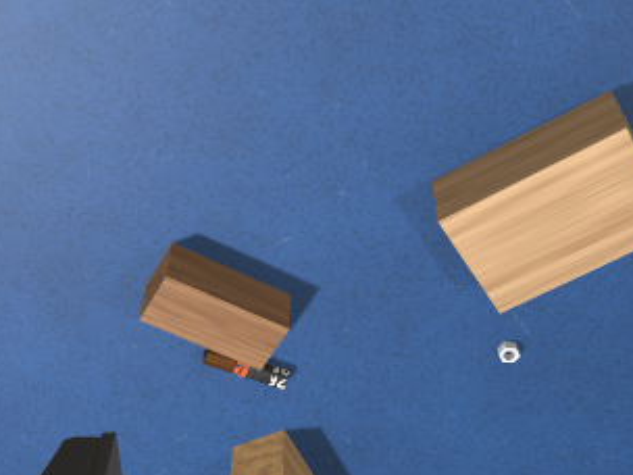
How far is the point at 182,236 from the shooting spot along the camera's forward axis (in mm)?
592

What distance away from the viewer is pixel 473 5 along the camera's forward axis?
524 millimetres

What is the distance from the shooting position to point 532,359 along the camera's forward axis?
2.087 feet

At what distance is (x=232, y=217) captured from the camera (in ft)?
1.923

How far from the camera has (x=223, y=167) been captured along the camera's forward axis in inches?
22.45

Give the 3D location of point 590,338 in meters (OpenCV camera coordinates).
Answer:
(0.141, 0.052, 0.628)

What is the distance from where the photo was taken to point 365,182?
57.5cm

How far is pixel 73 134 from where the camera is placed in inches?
22.07

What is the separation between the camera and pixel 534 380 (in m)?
0.644

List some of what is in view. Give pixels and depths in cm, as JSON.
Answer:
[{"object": "battery", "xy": [242, 369], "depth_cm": 62.7}, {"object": "block", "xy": [554, 203], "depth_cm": 53.9}, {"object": "nut", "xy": [504, 348], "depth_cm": 62.6}]
